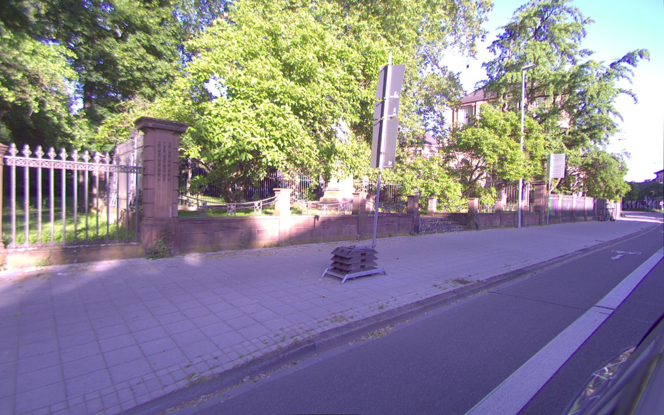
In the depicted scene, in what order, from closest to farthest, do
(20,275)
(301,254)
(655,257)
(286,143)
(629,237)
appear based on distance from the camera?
(20,275), (286,143), (301,254), (655,257), (629,237)

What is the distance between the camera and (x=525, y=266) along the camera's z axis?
7688mm

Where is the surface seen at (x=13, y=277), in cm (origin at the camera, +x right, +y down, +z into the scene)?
(-471, 107, 516)

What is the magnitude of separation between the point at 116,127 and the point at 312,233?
6.98 metres

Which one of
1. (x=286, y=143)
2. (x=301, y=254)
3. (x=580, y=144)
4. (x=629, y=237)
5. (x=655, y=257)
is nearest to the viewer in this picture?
(x=286, y=143)

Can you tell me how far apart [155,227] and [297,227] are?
144 inches

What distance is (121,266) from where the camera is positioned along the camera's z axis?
19.9 ft

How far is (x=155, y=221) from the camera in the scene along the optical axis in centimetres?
694

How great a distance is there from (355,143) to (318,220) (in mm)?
2448

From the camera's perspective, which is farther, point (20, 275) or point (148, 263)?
point (148, 263)

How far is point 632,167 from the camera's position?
1376 inches

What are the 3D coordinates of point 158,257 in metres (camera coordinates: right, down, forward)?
(-3.38, 1.03, 6.87)

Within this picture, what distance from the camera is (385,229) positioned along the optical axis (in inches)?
467

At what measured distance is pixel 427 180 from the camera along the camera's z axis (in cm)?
2054

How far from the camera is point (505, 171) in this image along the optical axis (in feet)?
67.3

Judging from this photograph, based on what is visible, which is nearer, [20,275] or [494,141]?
[20,275]

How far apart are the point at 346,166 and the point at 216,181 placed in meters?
5.10

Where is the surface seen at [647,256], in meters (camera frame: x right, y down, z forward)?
(9.11, 1.45, 9.76)

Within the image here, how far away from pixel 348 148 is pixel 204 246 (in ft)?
15.3

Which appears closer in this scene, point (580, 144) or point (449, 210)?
point (449, 210)

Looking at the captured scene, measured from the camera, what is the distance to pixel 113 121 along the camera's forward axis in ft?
34.6

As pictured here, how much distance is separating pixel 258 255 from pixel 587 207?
3218 centimetres

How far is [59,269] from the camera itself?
5.75 meters
